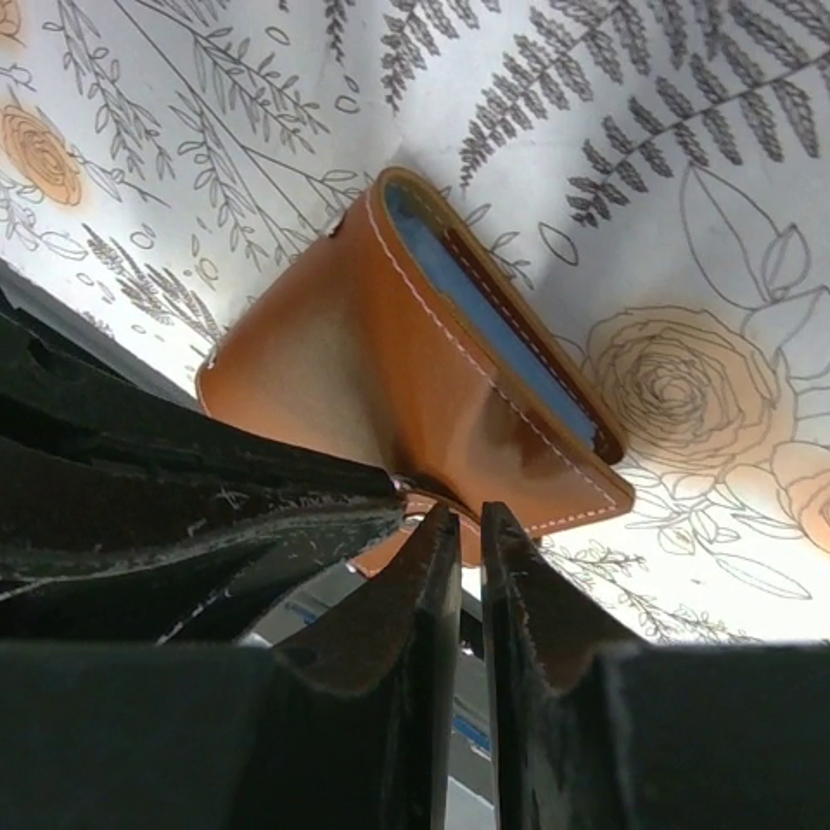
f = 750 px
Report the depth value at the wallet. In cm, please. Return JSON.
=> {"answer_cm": 14.8}
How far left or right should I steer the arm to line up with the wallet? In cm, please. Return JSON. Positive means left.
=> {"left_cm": 1.6}
